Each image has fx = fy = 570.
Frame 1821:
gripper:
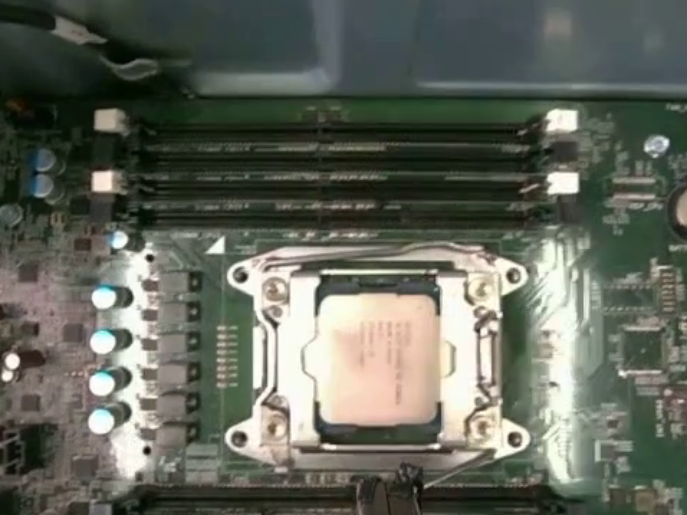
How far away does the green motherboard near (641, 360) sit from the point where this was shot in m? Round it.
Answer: Around 0.20m.
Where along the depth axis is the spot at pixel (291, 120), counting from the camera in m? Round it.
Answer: Around 0.20m.
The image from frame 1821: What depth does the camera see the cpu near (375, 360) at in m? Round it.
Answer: Around 0.19m.
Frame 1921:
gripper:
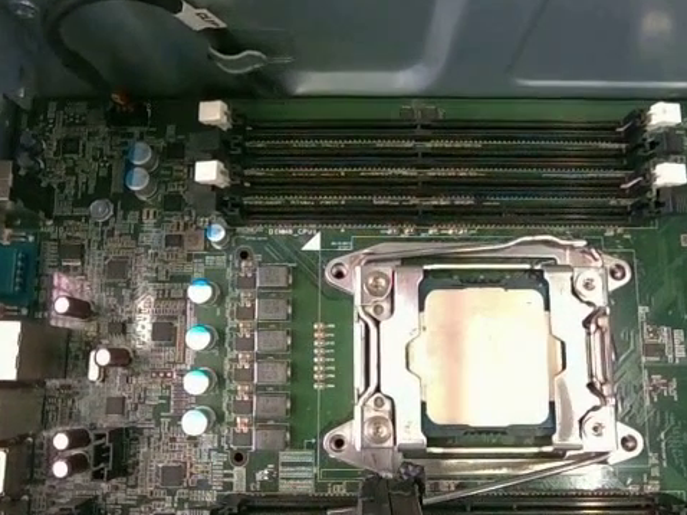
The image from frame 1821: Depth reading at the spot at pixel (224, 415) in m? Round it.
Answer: Around 0.20m.
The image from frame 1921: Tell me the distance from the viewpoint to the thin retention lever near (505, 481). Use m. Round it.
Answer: Around 0.18m.
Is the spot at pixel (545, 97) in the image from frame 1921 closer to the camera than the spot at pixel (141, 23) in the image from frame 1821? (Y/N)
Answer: N.
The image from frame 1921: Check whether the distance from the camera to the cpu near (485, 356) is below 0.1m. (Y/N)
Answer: N.
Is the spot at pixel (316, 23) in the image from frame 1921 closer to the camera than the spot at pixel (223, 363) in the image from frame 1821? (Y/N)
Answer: Y.
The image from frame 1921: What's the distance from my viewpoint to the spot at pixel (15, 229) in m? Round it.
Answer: Around 0.19m.
